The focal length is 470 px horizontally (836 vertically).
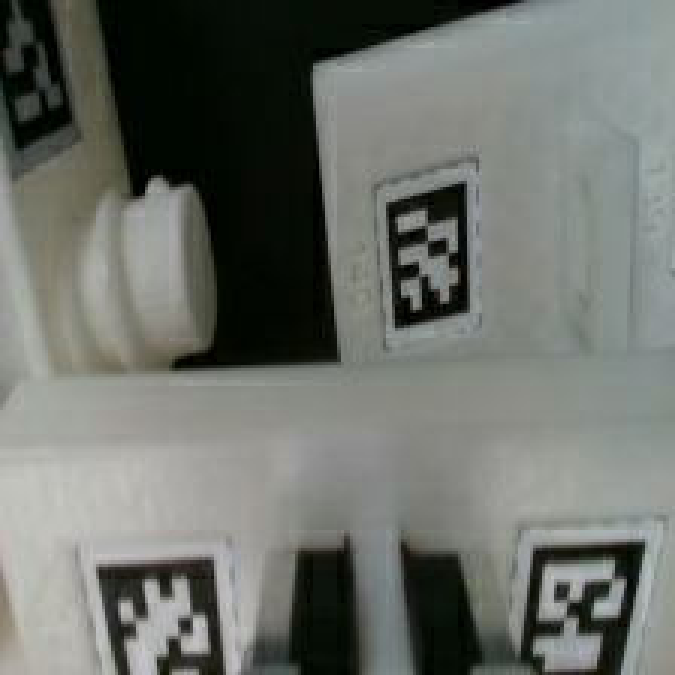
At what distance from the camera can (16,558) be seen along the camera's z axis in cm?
7.0

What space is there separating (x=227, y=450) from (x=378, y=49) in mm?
72

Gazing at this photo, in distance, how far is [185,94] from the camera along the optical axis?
122 mm

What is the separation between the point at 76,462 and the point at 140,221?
35mm

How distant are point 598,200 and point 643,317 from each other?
0.04 meters

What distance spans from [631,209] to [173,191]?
96mm

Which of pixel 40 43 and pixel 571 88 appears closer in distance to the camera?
pixel 40 43

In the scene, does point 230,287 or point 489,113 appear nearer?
point 489,113

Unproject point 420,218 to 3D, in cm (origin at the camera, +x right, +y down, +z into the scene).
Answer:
(2.0, -1.6, 11.9)

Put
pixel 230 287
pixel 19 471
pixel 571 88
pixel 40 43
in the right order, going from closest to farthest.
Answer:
1. pixel 19 471
2. pixel 40 43
3. pixel 571 88
4. pixel 230 287

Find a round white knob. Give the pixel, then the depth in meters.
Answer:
(146,266), 0.091 meters

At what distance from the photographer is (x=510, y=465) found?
0.07 m

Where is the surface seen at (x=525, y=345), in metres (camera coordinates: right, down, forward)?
(0.049, 0.002, 0.126)

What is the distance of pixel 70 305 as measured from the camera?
0.295 feet

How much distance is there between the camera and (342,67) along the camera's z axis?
0.372 feet

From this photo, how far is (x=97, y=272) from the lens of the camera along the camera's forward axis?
0.296 ft

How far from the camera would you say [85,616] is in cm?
7.3

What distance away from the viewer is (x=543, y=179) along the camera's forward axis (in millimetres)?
117

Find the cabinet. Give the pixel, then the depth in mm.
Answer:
(513, 167), 116 mm
